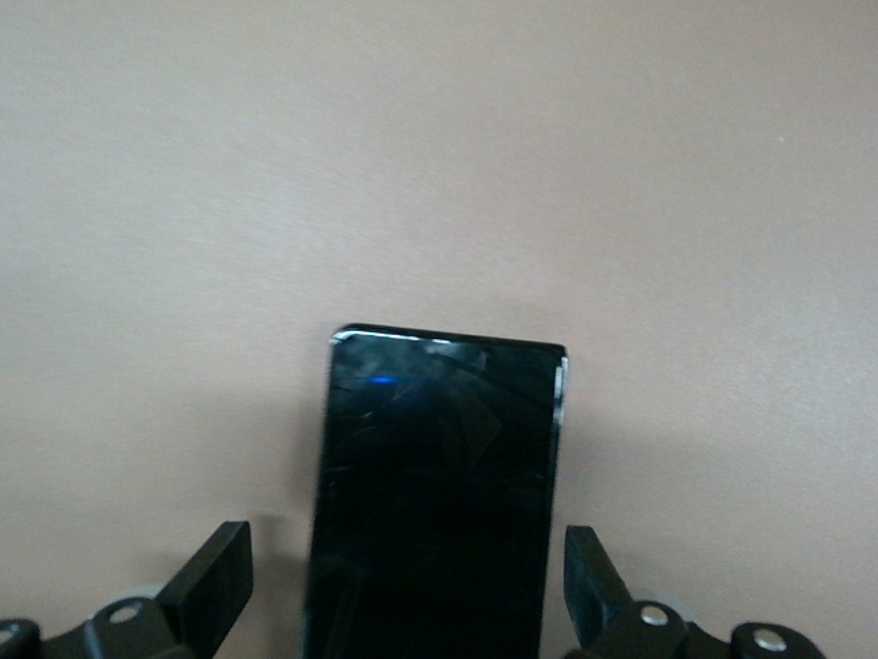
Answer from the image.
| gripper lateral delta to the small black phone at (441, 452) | right: 1.0 cm |
